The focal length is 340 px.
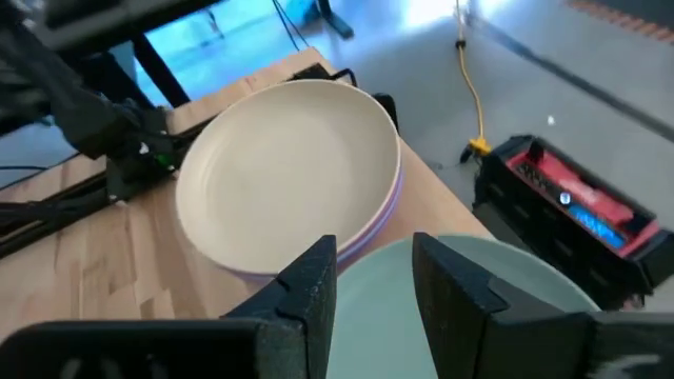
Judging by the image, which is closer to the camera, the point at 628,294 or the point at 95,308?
the point at 95,308

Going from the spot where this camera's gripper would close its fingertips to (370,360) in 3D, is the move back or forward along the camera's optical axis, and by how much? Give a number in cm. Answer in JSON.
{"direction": "forward", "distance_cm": 11.7}

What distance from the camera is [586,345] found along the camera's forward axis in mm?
40

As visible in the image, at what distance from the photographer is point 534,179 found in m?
0.968

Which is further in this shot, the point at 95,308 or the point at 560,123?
the point at 560,123

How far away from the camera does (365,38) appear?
2.210 metres

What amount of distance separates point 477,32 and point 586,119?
0.858 meters

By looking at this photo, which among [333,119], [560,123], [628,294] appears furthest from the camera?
[560,123]

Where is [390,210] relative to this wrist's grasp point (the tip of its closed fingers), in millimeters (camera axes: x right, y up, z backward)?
(24, 4, -146)

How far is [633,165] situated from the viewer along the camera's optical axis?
1351 mm

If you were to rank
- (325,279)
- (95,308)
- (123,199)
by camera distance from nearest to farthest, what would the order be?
(325,279)
(95,308)
(123,199)

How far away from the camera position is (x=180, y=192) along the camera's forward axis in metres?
0.295

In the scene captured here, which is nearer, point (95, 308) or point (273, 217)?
point (273, 217)

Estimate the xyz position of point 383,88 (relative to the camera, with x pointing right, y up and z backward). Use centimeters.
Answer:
(21.8, 56.5, -188.8)

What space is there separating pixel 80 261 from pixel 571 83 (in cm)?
200.4

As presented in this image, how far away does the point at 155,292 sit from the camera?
1.570 feet

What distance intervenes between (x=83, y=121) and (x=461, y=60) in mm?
1866

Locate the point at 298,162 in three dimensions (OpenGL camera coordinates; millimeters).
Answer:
(-43, 27, -324)

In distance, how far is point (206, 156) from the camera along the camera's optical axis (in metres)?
0.321

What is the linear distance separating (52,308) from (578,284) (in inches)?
47.68

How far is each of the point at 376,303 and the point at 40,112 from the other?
1.750 feet

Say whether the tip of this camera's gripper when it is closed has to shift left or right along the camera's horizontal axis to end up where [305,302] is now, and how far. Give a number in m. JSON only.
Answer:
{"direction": "left", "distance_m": 0.018}

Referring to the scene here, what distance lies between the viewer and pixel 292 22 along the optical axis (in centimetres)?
246.5

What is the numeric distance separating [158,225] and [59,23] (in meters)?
0.531

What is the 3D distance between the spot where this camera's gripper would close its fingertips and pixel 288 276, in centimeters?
4.3

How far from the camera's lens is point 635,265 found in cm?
78.4

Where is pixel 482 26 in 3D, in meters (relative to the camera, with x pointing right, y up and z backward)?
(0.837, 0.995, -2.052)
